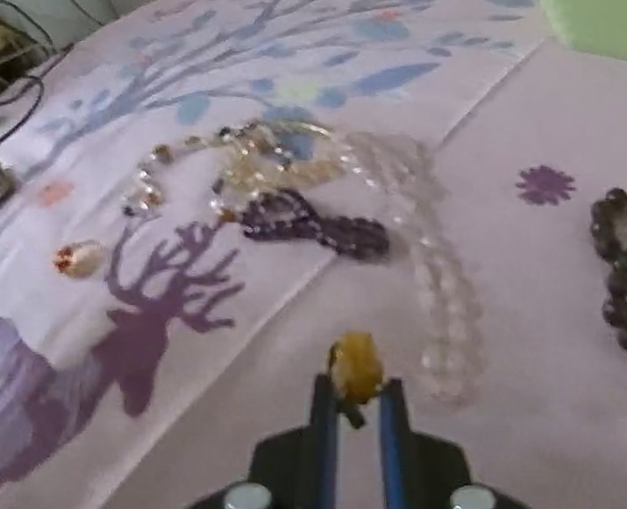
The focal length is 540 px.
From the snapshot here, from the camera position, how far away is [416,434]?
0.320 ft

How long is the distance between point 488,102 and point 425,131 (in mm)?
41

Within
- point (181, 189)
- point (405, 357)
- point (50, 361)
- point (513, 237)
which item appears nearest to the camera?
point (405, 357)

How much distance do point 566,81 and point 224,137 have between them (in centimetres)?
19.8

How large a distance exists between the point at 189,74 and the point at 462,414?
14.39 inches

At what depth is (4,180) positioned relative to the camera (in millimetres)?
373

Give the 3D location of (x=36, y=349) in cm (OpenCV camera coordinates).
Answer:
(-13.4, 4.4, 23.2)

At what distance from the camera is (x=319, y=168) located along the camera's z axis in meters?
0.262

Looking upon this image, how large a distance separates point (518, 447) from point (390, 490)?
71 millimetres

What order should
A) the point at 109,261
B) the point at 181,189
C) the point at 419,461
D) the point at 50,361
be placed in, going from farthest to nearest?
the point at 181,189
the point at 109,261
the point at 50,361
the point at 419,461

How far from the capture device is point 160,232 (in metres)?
0.265

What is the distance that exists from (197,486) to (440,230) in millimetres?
131

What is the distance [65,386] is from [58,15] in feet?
2.646

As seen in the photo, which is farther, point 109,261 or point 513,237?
point 109,261

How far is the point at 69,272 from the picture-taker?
26.6 cm

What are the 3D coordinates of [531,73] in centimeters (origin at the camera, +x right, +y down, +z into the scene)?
(12.5, -10.6, 28.2)

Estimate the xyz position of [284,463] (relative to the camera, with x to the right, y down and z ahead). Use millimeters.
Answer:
(-6, 37, 91)

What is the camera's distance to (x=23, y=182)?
37.5 cm

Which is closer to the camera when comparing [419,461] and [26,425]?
[419,461]

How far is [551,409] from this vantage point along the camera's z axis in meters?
0.142

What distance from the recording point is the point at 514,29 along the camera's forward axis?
0.336 m

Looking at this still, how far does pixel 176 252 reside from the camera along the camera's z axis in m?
0.248

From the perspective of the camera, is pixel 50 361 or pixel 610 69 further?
pixel 610 69
